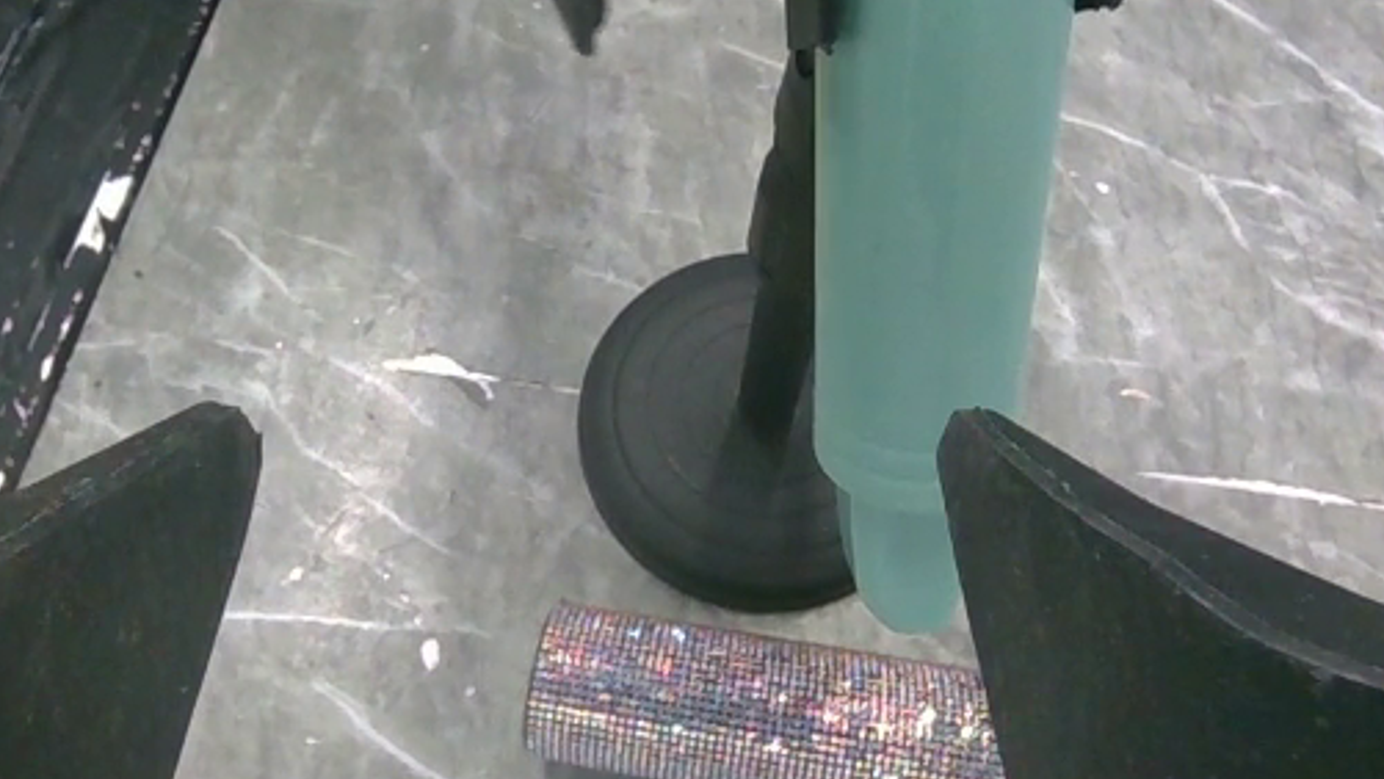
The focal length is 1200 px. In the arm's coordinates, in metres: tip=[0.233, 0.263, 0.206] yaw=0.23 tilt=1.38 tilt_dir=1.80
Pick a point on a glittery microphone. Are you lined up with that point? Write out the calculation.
Glittery microphone: at (769, 725)
Spot straight below the gripper: (611, 694)
Gap right in the image ~ 0.038 m
Gap up in the image ~ -0.007 m
Image right, in the arm's axes = (cos(yaw), sin(yaw)) = (cos(0.23), sin(0.23)) = (0.974, 0.228)
Image up, in the arm's axes = (-sin(yaw), cos(yaw)) = (-0.228, 0.974)
Move = gap right * image right + gap up * image up = 0.038 * (0.974, 0.228) + (-0.007) * (-0.228, 0.974) = (0.039, 0.002) m
Goal = tip + move = (0.233, 0.263) + (0.039, 0.002) = (0.272, 0.265) m
Distance to move = sqrt(0.039**2 + 0.002**2) = 0.039 m
Lined up (within 0.02 m)? 0.039 >= 0.02, so no
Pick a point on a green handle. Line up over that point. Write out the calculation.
Green handle: at (948, 103)
Spot straight below the gripper: (611, 694)
Gap right in the image ~ 0.046 m
Gap up in the image ~ 0.040 m
Image right, in the arm's axes = (cos(yaw), sin(yaw)) = (cos(0.23), sin(0.23)) = (0.974, 0.228)
Image up, in the arm's axes = (-sin(yaw), cos(yaw)) = (-0.228, 0.974)
Move = gap right * image right + gap up * image up = 0.046 * (0.974, 0.228) + 0.040 * (-0.228, 0.974) = (0.036, 0.049) m
Goal = tip + move = (0.233, 0.263) + (0.036, 0.049) = (0.269, 0.312) m
Distance to move = sqrt(0.036**2 + 0.049**2) = 0.061 m
Already lined up (within 0.02 m)? 0.061 >= 0.02, so no
